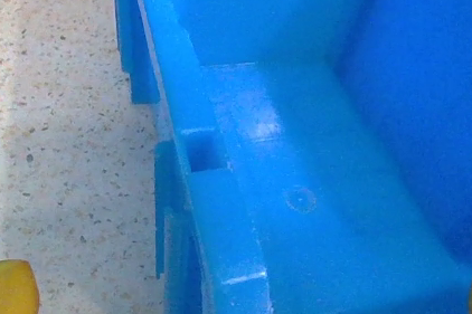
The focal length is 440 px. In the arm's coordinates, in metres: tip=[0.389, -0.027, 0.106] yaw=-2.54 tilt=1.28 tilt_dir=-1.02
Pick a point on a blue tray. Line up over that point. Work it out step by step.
Blue tray: pixel (368, 69)
Spot straight below the gripper: (250, 287)
Gap right in the picture ≈ 0.082 m
Gap up in the picture ≈ 0.174 m
Picture right, in the arm's axes = (cos(yaw), sin(yaw)) = (cos(-2.54), sin(-2.54)) = (-0.824, -0.566)
Picture up, in the arm's axes = (-sin(yaw), cos(yaw)) = (0.566, -0.824)
Move = gap right × picture right + gap up × picture up = 0.082 × (-0.824, -0.566) + 0.174 × (0.566, -0.824) = (0.031, -0.190) m
New position = tip + move = (0.389, -0.027) + (0.031, -0.190) = (0.420, -0.217) m
Distance to move = √(0.031² + (-0.190)²) = 0.193 m
Already lined up (within 0.02 m)? 0.193 ≥ 0.02, so no
